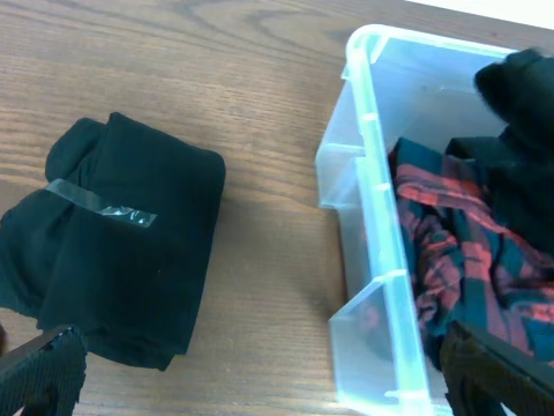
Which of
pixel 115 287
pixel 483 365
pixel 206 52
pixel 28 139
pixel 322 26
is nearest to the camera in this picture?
pixel 483 365

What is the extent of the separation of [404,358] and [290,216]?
190 mm

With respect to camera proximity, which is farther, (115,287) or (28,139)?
(28,139)

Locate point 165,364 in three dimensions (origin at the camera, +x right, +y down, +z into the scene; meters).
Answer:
(-0.076, 0.106, 0.249)

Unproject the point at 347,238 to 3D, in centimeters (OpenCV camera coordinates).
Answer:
(6.4, 2.8, 34.7)

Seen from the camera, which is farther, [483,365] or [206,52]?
[206,52]

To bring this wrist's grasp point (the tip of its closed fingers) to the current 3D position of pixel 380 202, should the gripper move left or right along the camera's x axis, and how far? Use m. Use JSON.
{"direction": "right", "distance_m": 0.063}

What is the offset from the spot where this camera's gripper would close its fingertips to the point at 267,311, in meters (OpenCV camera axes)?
(-0.002, 0.050, 0.211)

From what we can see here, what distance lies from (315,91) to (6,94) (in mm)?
310

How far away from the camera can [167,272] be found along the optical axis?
0.257m

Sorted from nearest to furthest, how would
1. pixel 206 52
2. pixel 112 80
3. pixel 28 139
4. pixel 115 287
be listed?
pixel 115 287
pixel 28 139
pixel 112 80
pixel 206 52

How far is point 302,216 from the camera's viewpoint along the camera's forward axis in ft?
1.158

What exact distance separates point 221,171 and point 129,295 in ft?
0.404

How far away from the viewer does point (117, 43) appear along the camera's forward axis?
389 millimetres

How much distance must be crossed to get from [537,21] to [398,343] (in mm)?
635

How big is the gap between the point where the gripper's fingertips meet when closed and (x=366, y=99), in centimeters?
18.9

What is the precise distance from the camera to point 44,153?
316 mm

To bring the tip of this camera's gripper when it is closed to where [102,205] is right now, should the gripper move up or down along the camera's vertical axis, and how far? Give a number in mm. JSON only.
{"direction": "up", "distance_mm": 36}

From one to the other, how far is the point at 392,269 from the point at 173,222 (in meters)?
0.159

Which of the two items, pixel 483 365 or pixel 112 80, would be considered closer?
pixel 483 365

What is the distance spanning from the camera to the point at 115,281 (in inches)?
9.44

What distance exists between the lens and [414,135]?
374mm

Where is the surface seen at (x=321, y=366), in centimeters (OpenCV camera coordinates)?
(3.5, 12.6, 29.8)

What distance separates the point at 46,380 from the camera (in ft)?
0.249

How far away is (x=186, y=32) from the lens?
1.372 feet

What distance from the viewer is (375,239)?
205 millimetres

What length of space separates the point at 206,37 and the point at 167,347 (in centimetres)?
33.8
